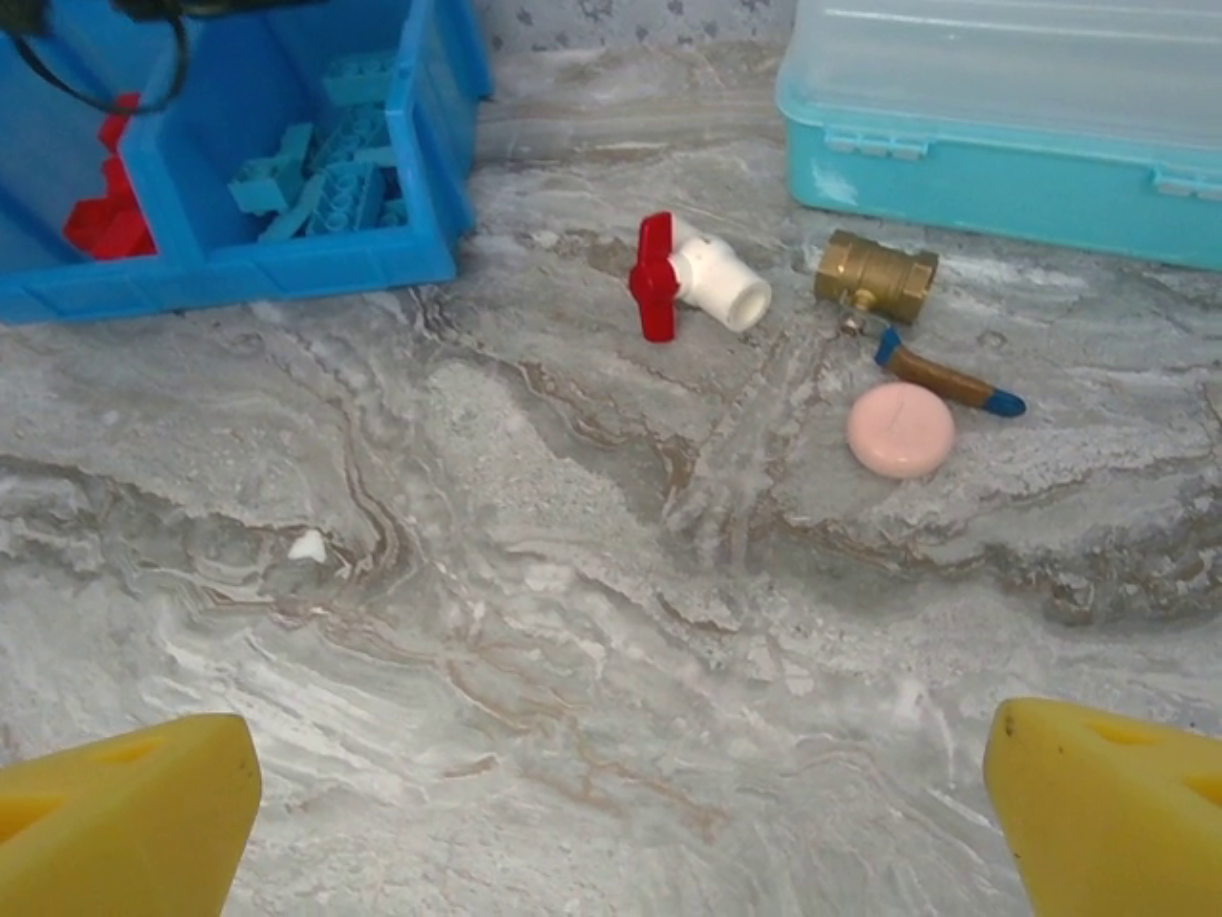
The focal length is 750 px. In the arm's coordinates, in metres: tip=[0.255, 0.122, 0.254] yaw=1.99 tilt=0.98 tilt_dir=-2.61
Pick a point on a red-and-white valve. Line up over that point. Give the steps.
Red-and-white valve: at (697, 283)
Where the gripper would land: (722, 844)
Error right in the picture ≈ 0.012 m (as if seen from straight overhead; perspective puts the point's pixel left of the landing spot)
Error up in the picture ≈ 0.264 m
Picture right, in the arm's axes = (cos(yaw), sin(yaw)) = (cos(1.99), sin(1.99)) = (-0.407, 0.913)
Picture up, in the arm's axes = (-sin(yaw), cos(yaw)) = (-0.913, -0.407)
Move = error right · picture right + error up · picture up = 0.012 · (-0.407, 0.913) + 0.264 · (-0.913, -0.407) = (-0.246, -0.096) m
New position = tip + move = (0.255, 0.122) + (-0.246, -0.096) = (0.009, 0.026) m
Length of the move = √((-0.246)² + (-0.096)²) = 0.264 m
Lined up to begin with (within 0.02 m)? 0.264 ≥ 0.02, so no
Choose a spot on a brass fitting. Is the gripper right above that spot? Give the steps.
Brass fitting: at (875, 274)
Where the gripper would land: (722, 844)
Error right in the picture ≈ 0.102 m
Error up in the picture ≈ 0.256 m
Picture right, in the arm's axes = (cos(yaw), sin(yaw)) = (cos(1.99), sin(1.99)) = (-0.407, 0.913)
Picture up, in the arm's axes = (-sin(yaw), cos(yaw)) = (-0.913, -0.407)
Move = error right · picture right + error up · picture up = 0.102 · (-0.407, 0.913) + 0.256 · (-0.913, -0.407) = (-0.275, -0.011) m
New position = tip + move = (0.255, 0.122) + (-0.275, -0.011) = (-0.020, 0.111) m
Length of the move = √((-0.275)² + (-0.011)²) = 0.275 m
Lined up (within 0.02 m)? 0.275 ≥ 0.02, so no
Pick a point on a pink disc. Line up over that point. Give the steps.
Pink disc: at (900, 430)
Where the gripper would land: (722, 844)
Error right in the picture ≈ 0.099 m
Error up in the picture ≈ 0.170 m
Picture right, in the arm's axes = (cos(yaw), sin(yaw)) = (cos(1.99), sin(1.99)) = (-0.407, 0.913)
Picture up, in the arm's axes = (-sin(yaw), cos(yaw)) = (-0.913, -0.407)
Move = error right · picture right + error up · picture up = 0.099 · (-0.407, 0.913) + 0.170 · (-0.913, -0.407) = (-0.196, 0.021) m
New position = tip + move = (0.255, 0.122) + (-0.196, 0.021) = (0.059, 0.143) m
Length of the move = √((-0.196)² + 0.021²) = 0.197 m
Lined up to begin with (within 0.02 m)? 0.197 ≥ 0.02, so no
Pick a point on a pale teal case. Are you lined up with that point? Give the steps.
Pale teal case: at (993, 182)
Where the gripper would land: (722, 844)
Error right in the picture ≈ 0.168 m
Error up in the picture ≈ 0.296 m
Picture right, in the arm's axes = (cos(yaw), sin(yaw)) = (cos(1.99), sin(1.99)) = (-0.407, 0.913)
Picture up, in the arm's axes = (-sin(yaw), cos(yaw)) = (-0.913, -0.407)
Move = error right · picture right + error up · picture up = 0.168 · (-0.407, 0.913) + 0.296 · (-0.913, -0.407) = (-0.339, 0.033) m
New position = tip + move = (0.255, 0.122) + (-0.339, 0.033) = (-0.084, 0.155) m
Length of the move = √((-0.339)² + 0.033²) = 0.341 m
Lined up (within 0.02 m)? 0.341 ≥ 0.02, so no
